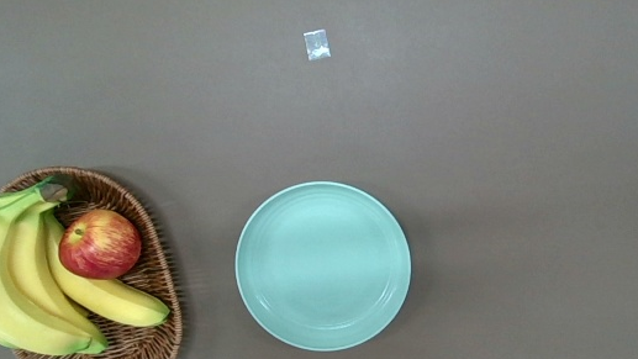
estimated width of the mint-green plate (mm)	197
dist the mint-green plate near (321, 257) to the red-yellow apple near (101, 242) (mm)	233
